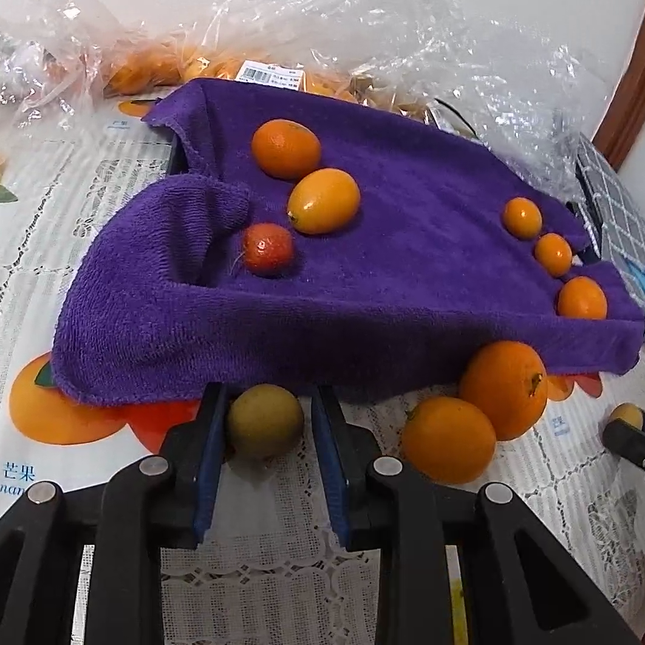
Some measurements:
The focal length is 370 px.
Would the claim 'the larger orange at column 503, row 382 sits to the left of the small red fruit at column 266, row 245 from the camera's view' be accurate?
no

In image coordinates where y increases downward, which object has the smaller y value: the white price sticker at column 252, row 72 or the larger orange at column 503, row 382?
the white price sticker

Pick the item nearer the photo's right edge: the larger orange at column 503, row 382 or the small red fruit at column 266, row 245?
the larger orange

